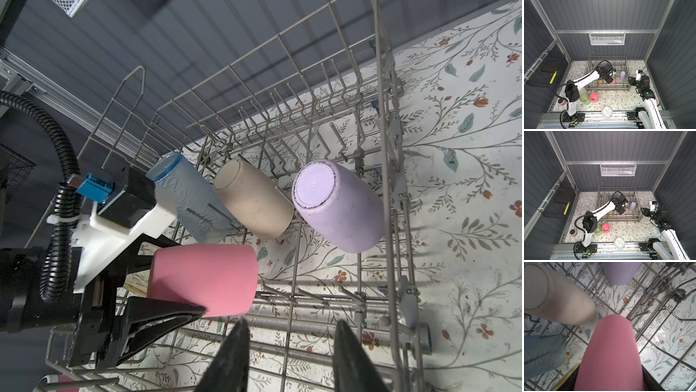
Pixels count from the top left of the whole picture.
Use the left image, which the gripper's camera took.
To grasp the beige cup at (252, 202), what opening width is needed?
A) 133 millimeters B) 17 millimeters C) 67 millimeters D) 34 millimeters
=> C) 67 millimeters
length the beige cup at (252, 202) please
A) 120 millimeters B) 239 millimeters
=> A) 120 millimeters
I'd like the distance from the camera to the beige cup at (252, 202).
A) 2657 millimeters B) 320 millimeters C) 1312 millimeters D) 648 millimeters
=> B) 320 millimeters
